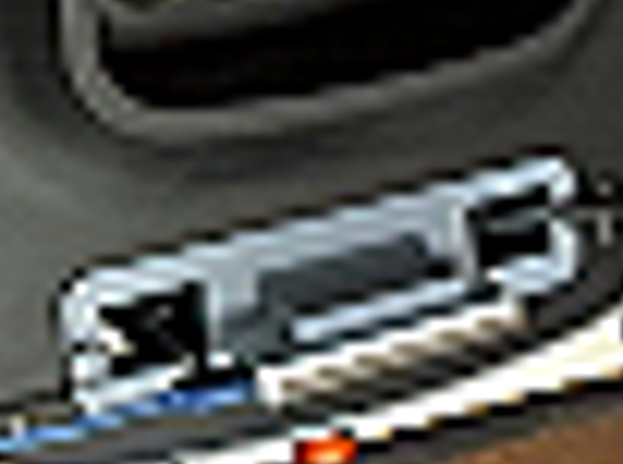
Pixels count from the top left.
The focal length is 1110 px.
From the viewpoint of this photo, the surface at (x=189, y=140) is 38.7 cm away.
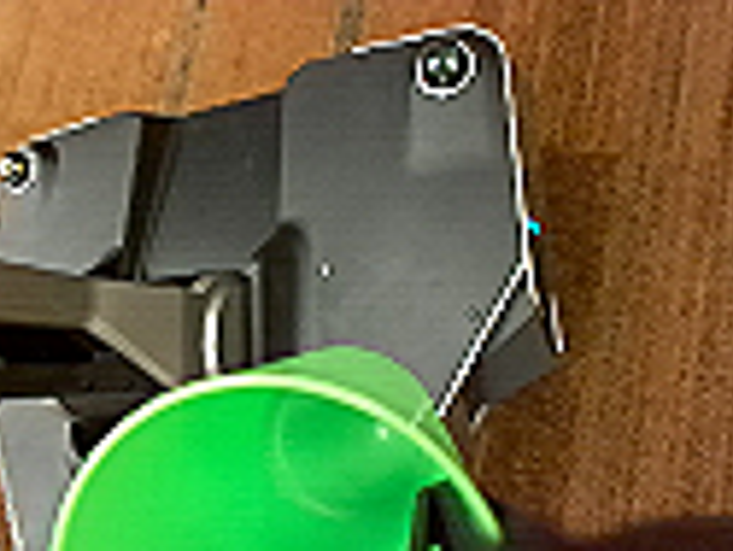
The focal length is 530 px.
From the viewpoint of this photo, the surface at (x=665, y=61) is 67.2 cm away.
